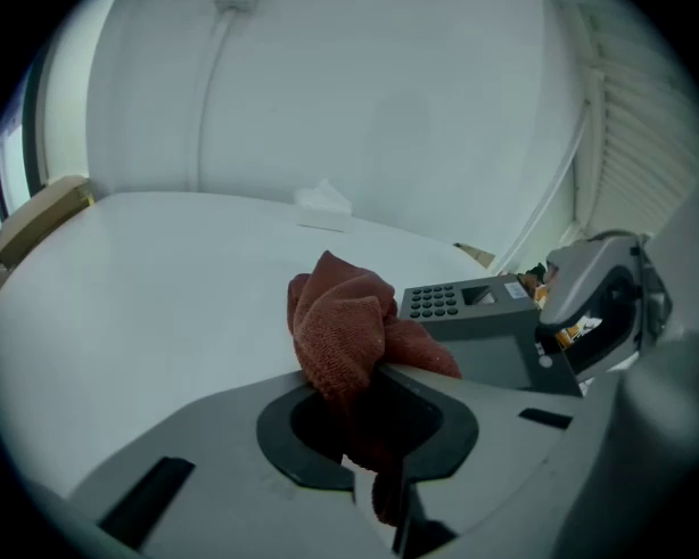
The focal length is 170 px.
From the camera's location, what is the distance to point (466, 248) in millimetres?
846

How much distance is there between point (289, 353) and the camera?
0.130 meters

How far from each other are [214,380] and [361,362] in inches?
4.20

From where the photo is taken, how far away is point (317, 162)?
38.5 centimetres

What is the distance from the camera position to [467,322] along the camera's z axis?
131mm

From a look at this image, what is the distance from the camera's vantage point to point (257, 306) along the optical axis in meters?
0.153

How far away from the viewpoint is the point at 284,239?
25.4cm

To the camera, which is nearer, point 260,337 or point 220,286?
point 260,337

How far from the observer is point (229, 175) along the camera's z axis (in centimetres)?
33.6

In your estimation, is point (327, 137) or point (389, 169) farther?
point (389, 169)

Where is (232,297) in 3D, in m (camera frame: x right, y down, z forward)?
(-0.114, 0.018, 0.150)

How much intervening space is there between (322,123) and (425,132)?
0.978ft

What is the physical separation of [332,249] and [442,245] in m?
0.427

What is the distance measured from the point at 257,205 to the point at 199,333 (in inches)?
11.91

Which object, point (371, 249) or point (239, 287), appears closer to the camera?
point (239, 287)

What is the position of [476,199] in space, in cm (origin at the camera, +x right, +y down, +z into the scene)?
(56.7, -36.3, 62.1)

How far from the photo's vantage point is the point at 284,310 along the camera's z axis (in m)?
0.160
